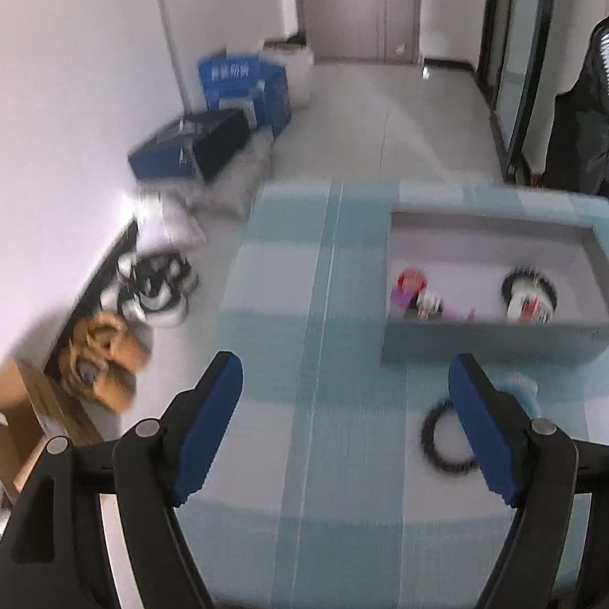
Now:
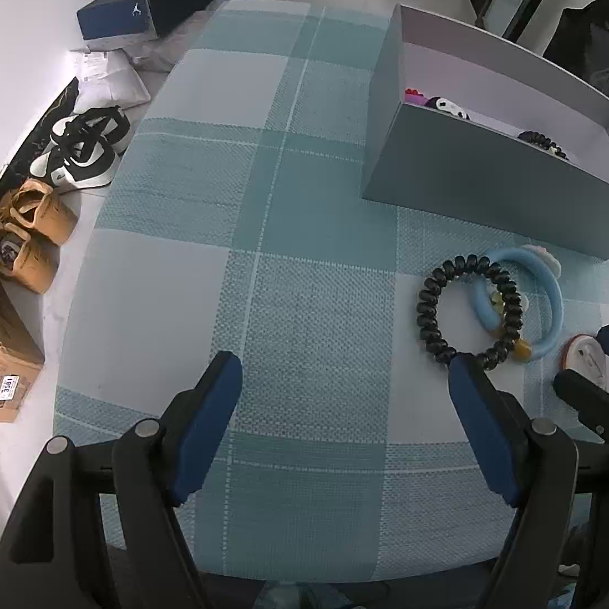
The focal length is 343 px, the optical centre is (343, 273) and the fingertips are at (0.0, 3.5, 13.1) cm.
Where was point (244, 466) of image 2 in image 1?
[308, 541]
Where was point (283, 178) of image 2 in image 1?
[325, 352]
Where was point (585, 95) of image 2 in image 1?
[553, 229]
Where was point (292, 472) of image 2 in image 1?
[339, 543]
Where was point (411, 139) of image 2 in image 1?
[401, 334]
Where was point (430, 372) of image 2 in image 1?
[431, 475]
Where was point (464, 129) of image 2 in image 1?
[436, 327]
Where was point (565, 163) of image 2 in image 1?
[528, 318]
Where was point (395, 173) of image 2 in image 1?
[398, 350]
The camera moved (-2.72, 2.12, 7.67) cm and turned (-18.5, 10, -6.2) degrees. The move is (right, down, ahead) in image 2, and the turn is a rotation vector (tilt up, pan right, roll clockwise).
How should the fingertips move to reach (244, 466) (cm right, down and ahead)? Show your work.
Same point in image 1: (308, 541)
Lens distortion: too large to triangulate
Depth ≈ 11.1 cm
Right of the camera ≈ -3.7 cm
Down from the camera ≈ 7.3 cm
From the fingertips = (right, down, depth) - fingertips = (-3.7, 7.3, 11.1) - (0.0, 3.5, 13.1) = (-3.7, 3.8, -2.0) cm
Would the fingertips close on that exact spot? no
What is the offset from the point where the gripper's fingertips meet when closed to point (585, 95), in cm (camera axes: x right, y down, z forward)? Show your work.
Same point in image 1: (553, 229)
Lens distortion: too large to triangulate
Depth ≈ 16.6 cm
Right of the camera ≈ 16.5 cm
Down from the camera ≈ -12.1 cm
From the fingertips = (right, down, depth) - fingertips = (16.5, -12.1, 16.6) - (0.0, 3.5, 13.1) = (16.5, -15.6, 3.5) cm
Would the fingertips close on that exact spot? no
